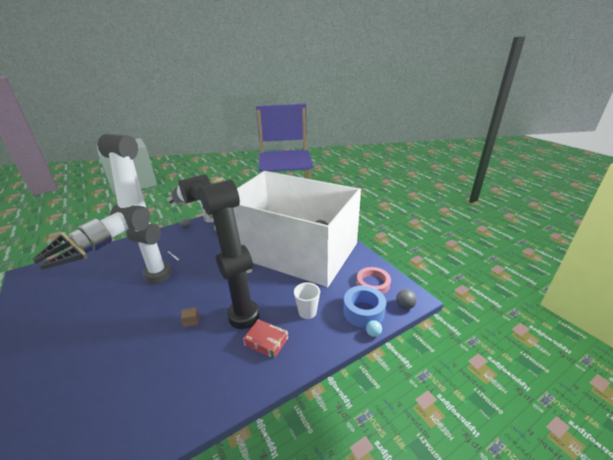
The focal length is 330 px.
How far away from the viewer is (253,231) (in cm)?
105.0

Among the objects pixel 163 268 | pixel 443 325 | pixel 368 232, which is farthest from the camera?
pixel 368 232

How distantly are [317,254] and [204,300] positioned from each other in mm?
364

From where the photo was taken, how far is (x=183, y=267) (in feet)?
3.665

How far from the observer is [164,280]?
105.0 centimetres

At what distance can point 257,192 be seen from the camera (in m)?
1.224

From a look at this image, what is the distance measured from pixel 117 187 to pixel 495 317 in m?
1.958

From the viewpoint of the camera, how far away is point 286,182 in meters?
1.215

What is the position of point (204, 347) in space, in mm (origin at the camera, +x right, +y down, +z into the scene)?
(-261, 300, 840)

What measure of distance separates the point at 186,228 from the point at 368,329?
2.760ft

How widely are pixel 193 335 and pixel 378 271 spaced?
0.574 metres

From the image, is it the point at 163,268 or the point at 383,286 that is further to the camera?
the point at 163,268

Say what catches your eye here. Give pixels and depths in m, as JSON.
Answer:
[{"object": "ball", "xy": [406, 299], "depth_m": 0.901}, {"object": "block", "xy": [190, 317], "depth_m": 0.883}, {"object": "cup", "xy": [306, 306], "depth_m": 0.875}]

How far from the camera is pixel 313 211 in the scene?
1225 millimetres

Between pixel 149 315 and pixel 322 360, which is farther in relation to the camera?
pixel 149 315

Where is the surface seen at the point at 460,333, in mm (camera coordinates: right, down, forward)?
(834, 557, 1778)

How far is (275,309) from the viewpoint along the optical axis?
945mm

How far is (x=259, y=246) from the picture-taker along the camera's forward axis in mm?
1071
